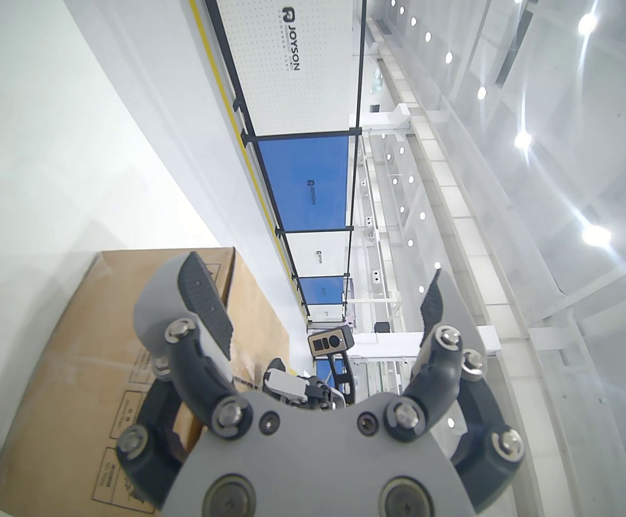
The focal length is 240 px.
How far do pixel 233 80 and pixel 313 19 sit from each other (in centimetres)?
75.5

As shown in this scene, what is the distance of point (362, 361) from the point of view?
620.1cm

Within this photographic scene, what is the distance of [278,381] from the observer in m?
0.254

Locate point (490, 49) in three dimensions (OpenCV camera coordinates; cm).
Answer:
(328.8, -402.1, 407.3)

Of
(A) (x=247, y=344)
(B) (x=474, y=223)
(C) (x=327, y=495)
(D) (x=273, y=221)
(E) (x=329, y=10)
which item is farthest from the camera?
(B) (x=474, y=223)

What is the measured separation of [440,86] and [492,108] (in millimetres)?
2070

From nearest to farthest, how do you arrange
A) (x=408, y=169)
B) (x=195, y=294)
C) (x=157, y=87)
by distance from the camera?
(x=195, y=294) < (x=157, y=87) < (x=408, y=169)

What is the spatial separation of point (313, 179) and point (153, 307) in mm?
2785

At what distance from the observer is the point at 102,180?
25.6 cm

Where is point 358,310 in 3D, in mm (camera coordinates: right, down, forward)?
(1120, 1469, 6614)

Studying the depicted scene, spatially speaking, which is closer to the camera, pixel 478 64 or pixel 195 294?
pixel 195 294

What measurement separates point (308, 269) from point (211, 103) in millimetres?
3030

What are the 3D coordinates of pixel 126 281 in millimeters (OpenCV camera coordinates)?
(-190, 22, 222)

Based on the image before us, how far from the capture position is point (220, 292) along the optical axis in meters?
0.210

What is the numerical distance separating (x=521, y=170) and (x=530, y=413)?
14.003 feet

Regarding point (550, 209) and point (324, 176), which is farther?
point (550, 209)

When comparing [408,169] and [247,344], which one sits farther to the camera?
[408,169]

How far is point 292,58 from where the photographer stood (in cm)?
170.8

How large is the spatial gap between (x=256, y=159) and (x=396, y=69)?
610.8 cm

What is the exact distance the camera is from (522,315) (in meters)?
4.235

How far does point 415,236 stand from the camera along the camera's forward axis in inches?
258.18

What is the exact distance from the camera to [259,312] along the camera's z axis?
0.303m

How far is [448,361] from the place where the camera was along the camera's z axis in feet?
0.229
